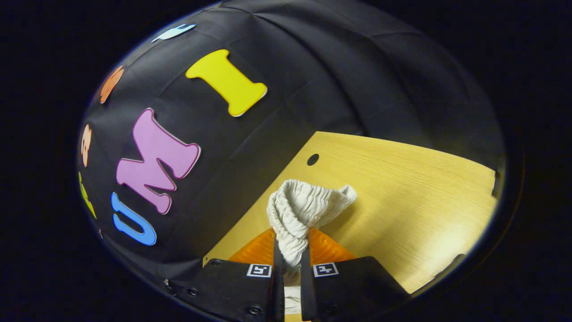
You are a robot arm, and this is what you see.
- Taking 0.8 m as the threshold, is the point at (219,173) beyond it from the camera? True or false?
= false
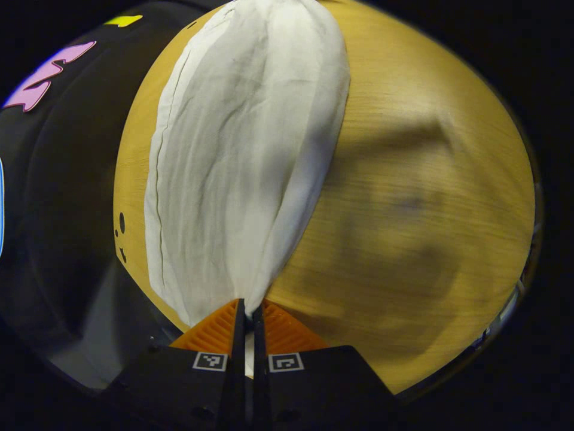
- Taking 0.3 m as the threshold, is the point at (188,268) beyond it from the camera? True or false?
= false
